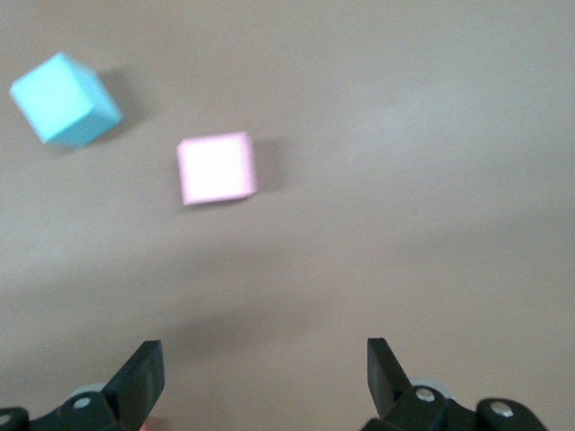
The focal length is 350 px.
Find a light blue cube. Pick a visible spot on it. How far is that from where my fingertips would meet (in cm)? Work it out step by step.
Where the fingertips would meet: pixel (266, 343), depth ≈ 16.4 cm
Light blue cube: pixel (60, 96), depth ≈ 33.1 cm
Ahead = object depth − fingertip depth = 33.1 − 16.4 = 16.7 cm
Right of the fingertips ≈ -21.0 cm
Down from the fingertips ≈ -17.6 cm
Total distance = √(ahead² + right² + down²) = √(16.7² + (-21.0)² + (-17.6)²) = 32.1 cm
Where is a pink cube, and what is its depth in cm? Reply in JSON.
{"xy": [216, 163], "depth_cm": 33.5}
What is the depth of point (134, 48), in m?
0.39
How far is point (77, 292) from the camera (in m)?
0.41
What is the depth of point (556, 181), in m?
0.39
